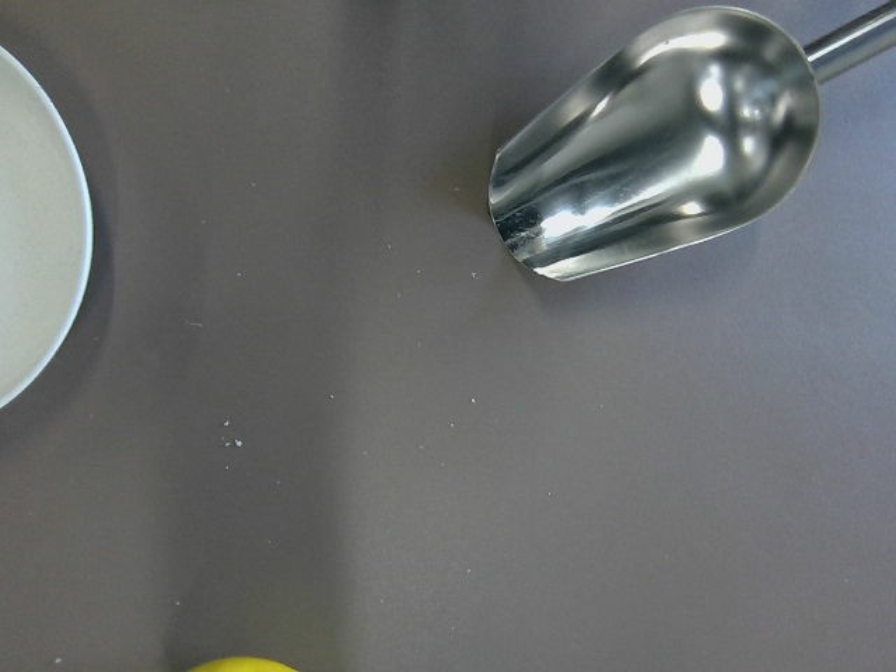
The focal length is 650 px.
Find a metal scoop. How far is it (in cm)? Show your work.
Position in the image: (689, 133)
Edges: (637, 38), (765, 211)
Apparent size = sqrt((765 - 637)^2 + (211 - 38)^2) = 215 px
Physical size: about 9.6 cm
Depth = focal length * physical size / apparent size = 650 * 9.6 / 215 = 29.0 cm
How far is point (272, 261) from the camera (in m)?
0.32
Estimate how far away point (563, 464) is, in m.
0.33
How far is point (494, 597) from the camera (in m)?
0.33
